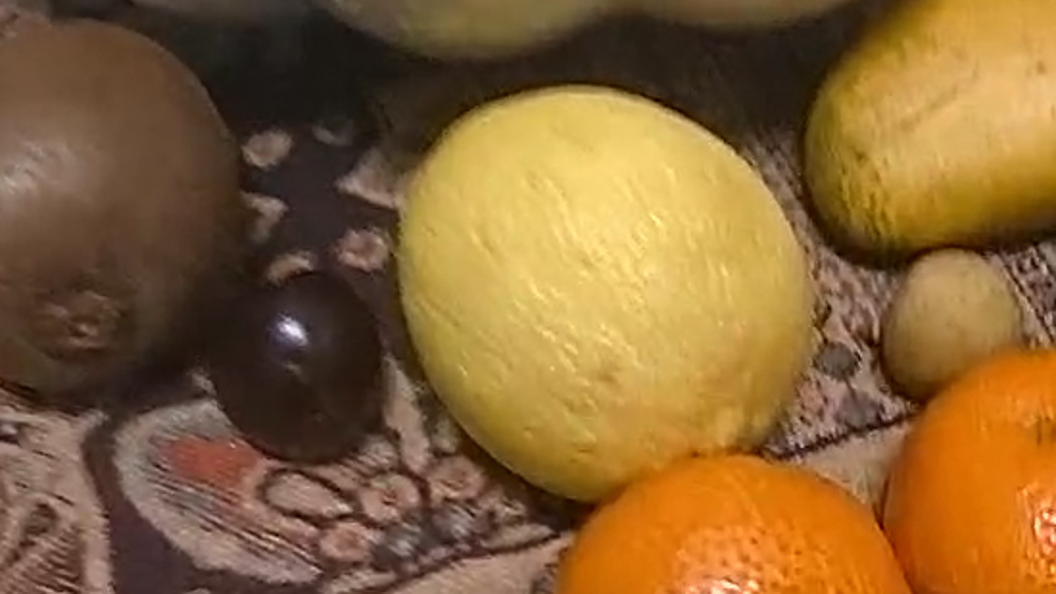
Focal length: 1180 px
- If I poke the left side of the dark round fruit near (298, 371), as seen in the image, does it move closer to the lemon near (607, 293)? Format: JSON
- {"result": "yes"}
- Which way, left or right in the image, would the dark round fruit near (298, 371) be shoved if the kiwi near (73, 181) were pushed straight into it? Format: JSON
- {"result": "right"}
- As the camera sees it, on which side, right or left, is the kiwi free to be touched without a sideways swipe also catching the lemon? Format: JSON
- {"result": "left"}
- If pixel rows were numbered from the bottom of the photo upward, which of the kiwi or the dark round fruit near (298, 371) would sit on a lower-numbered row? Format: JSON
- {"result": "the dark round fruit"}
